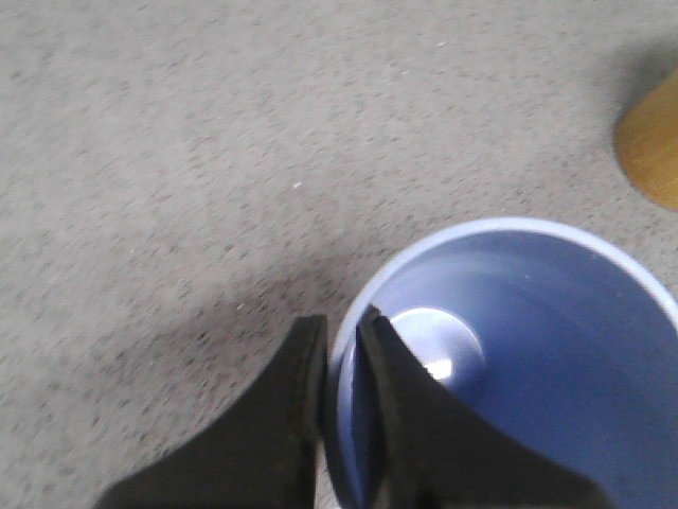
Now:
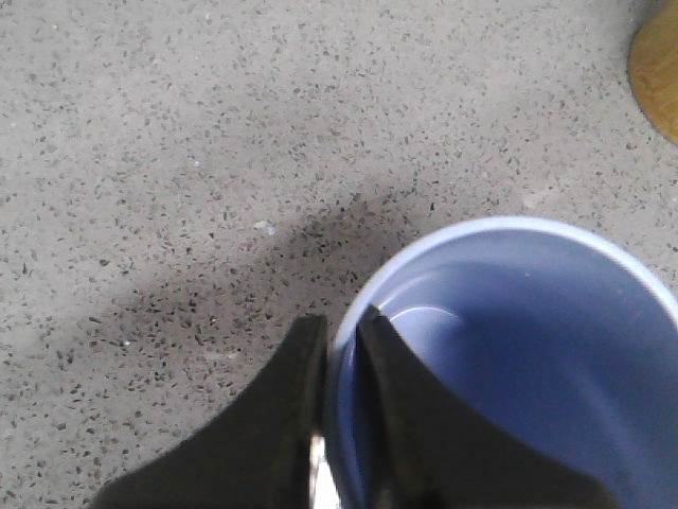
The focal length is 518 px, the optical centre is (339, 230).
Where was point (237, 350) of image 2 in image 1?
hidden
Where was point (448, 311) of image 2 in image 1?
[476, 296]
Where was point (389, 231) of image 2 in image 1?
hidden
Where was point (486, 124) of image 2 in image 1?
[507, 173]
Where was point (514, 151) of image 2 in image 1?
[527, 194]
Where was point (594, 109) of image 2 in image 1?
[588, 169]
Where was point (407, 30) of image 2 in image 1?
[450, 103]
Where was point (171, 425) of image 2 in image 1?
hidden
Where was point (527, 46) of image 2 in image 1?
[538, 121]
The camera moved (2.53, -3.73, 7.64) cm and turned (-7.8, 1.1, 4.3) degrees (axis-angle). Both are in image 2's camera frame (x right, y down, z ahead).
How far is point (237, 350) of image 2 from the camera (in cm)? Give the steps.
Match in image 1: hidden, so can't triangulate
Depth by eye ≈ 20.2 cm
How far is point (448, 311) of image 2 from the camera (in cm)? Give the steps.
Match in image 1: (476, 296)
Lens distortion: small
Without the rotation = (476, 296) rotated by (7.8, -1.1, -4.3) degrees = (466, 215)
Disparity in y = 215 - 311 = -96 px
Pixels from centre = 215 - 230 = -15 px
Depth = (focal length * move down - pixels from centre * move ahead) / disparity = (518 * (-3.73) - (-15) * 7.64) / (-96) = (-1932.14 - (-114.6)) / (-96) = -1817.54 / (-96) = 18.9 cm
